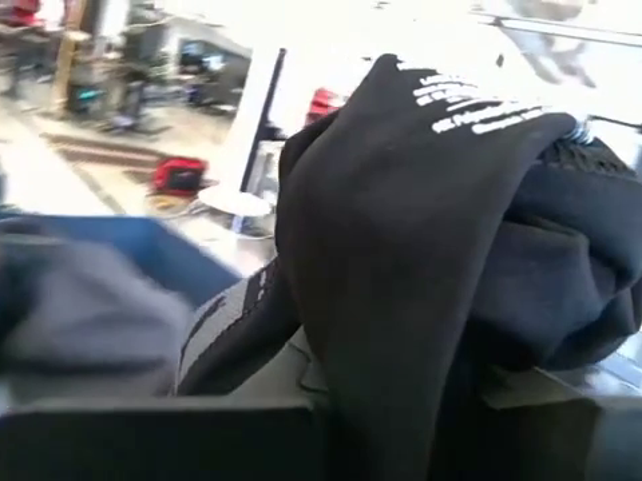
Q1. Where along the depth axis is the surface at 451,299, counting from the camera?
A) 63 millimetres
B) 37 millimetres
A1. A) 63 millimetres

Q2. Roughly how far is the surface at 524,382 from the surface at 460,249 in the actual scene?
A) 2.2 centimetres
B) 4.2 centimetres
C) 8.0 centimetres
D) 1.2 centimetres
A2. A) 2.2 centimetres

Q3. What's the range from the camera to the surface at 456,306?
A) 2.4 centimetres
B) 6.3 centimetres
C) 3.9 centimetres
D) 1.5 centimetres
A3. B) 6.3 centimetres

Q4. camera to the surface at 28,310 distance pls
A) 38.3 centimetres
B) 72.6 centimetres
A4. A) 38.3 centimetres

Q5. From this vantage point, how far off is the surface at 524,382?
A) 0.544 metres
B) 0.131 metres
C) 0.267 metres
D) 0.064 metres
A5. D) 0.064 metres

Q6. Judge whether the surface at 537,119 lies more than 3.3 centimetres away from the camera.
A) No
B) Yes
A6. B) Yes

